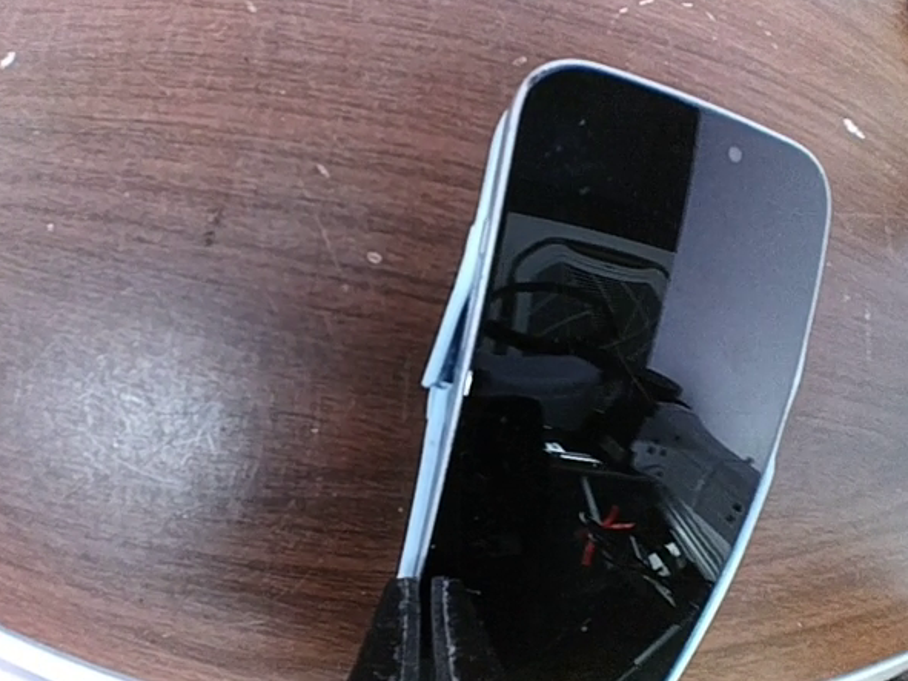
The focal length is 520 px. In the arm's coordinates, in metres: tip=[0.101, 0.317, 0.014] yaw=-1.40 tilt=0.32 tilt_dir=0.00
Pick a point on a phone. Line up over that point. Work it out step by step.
Phone: pixel (619, 352)
Going straight down, the gripper lands at: (432, 606)
Gap right in the image: about 0.035 m
Gap up in the image: about 0.049 m
Image right, in the arm's axes = (cos(yaw), sin(yaw)) = (cos(-1.40), sin(-1.40)) = (0.170, -0.985)
Image up, in the arm's axes = (-sin(yaw), cos(yaw)) = (0.985, 0.170)
Move = gap right * image right + gap up * image up = 0.035 * (0.170, -0.985) + 0.049 * (0.985, 0.170) = (0.054, -0.026) m
Target = tip + move = (0.101, 0.317) + (0.054, -0.026) = (0.155, 0.291) m
Length of the move = sqrt(0.054^2 + (-0.026)^2) = 0.060 m
Already lined up (within 0.02 m)? 0.060 >= 0.02, so no
